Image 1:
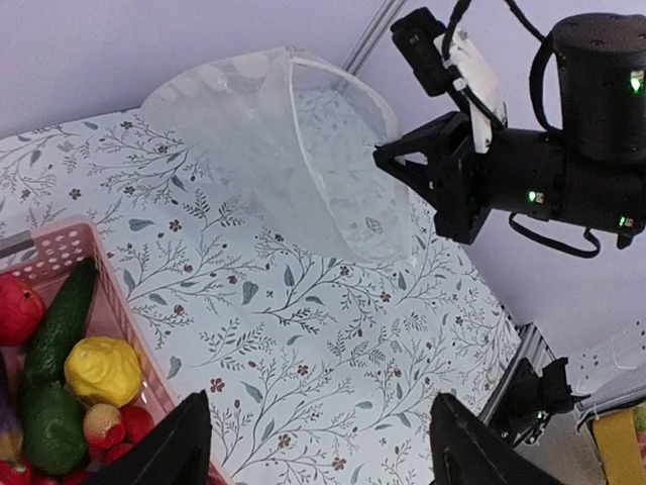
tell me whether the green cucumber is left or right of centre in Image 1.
left

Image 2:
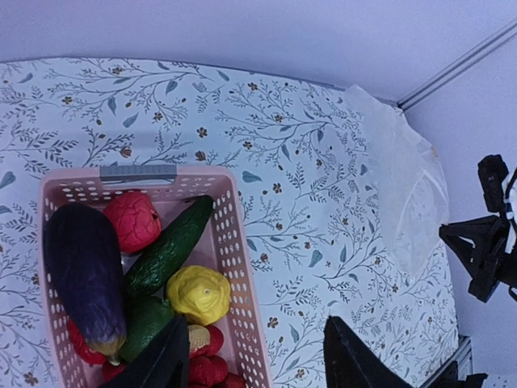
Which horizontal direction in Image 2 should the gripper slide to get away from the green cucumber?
right

